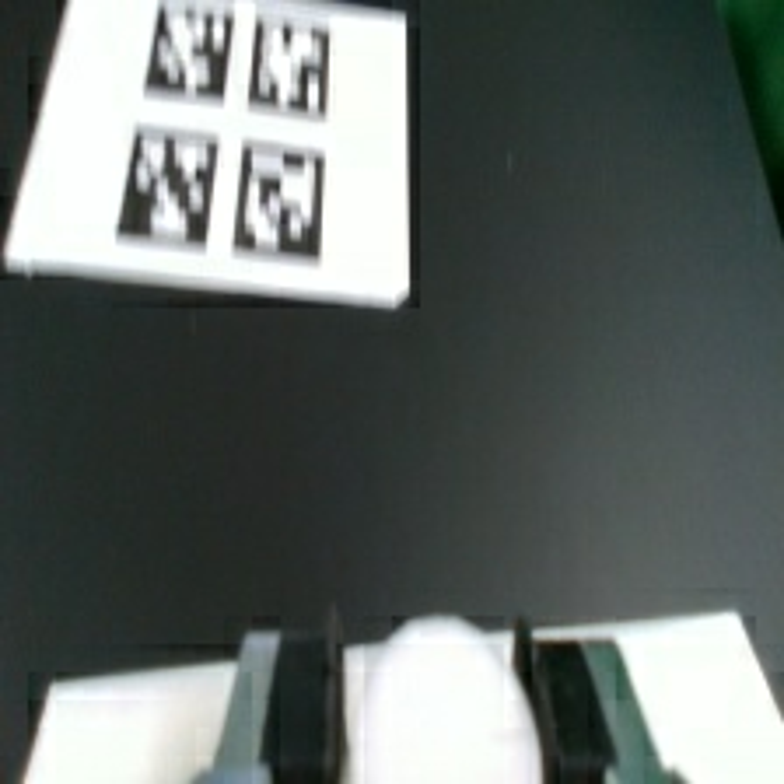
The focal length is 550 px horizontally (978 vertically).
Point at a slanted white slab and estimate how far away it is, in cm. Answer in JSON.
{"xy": [211, 145], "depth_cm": 32.2}
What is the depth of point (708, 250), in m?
0.340
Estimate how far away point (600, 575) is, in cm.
26.6
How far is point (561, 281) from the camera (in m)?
0.320
